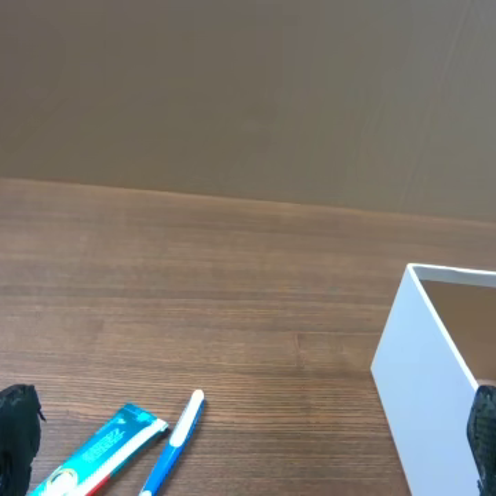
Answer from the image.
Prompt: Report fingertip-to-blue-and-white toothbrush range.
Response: about 20.1 cm

